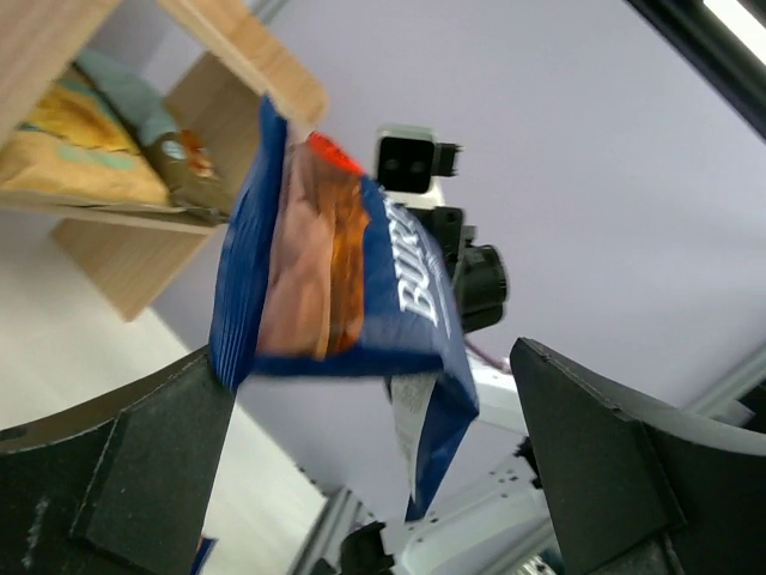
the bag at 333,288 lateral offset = 0.6 in left
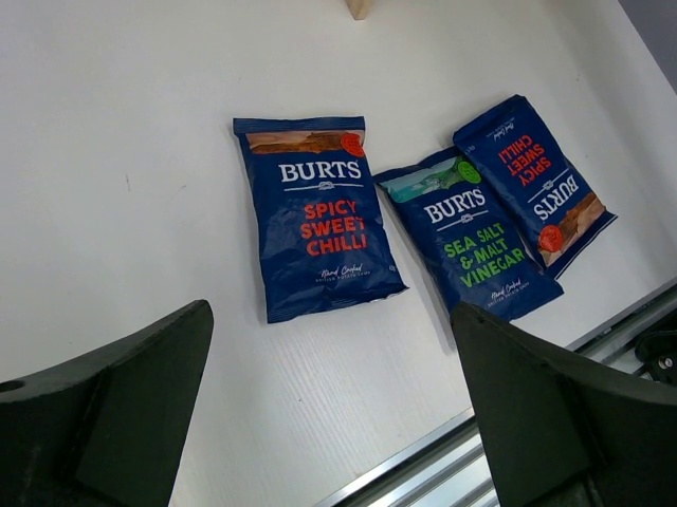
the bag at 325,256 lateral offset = 0.5 in left
